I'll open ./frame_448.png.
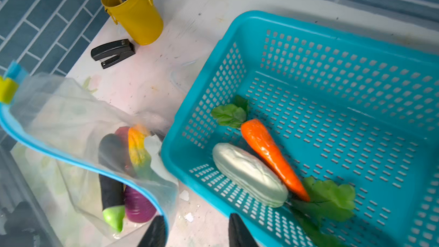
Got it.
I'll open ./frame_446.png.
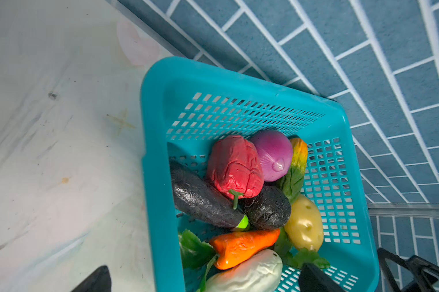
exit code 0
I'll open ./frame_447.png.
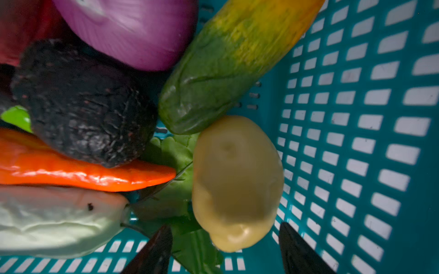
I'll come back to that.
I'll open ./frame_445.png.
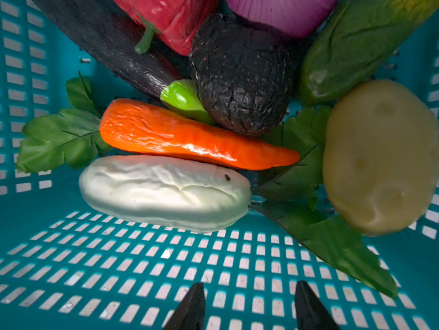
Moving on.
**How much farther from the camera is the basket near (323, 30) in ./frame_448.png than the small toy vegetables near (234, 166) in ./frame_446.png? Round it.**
3cm

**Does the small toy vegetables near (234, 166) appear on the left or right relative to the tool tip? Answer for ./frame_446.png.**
right

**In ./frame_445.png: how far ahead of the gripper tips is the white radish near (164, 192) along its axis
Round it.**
5cm

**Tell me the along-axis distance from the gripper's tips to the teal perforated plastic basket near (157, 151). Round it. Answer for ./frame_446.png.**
6cm

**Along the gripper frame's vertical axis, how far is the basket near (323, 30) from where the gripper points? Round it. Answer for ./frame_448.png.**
8cm up

